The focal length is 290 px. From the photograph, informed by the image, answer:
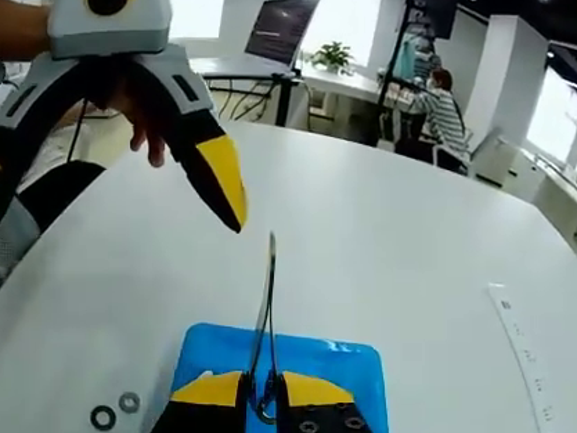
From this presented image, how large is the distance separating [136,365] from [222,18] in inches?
170.81

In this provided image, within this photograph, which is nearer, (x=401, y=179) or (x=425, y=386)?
(x=425, y=386)

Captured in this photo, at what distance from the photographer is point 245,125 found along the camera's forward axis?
655mm

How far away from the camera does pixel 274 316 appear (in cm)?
24.2

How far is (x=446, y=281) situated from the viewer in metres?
0.328

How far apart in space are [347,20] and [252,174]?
402.2cm

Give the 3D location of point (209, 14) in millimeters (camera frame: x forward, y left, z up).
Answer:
(3286, 1019, 2869)

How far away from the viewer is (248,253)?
0.985 ft

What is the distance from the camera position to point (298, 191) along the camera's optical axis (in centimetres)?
43.0

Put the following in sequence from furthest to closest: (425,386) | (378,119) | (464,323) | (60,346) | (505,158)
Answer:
1. (505,158)
2. (378,119)
3. (464,323)
4. (425,386)
5. (60,346)

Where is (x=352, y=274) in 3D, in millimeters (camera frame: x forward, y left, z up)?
(305, -69, -61)

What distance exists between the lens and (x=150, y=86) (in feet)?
0.491

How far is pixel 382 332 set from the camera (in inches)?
9.74

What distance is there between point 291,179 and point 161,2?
355 mm

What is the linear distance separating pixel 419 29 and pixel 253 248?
186.4 centimetres

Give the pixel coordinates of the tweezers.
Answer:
(266, 306)

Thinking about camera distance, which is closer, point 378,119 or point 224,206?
point 224,206

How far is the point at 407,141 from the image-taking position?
2146 mm
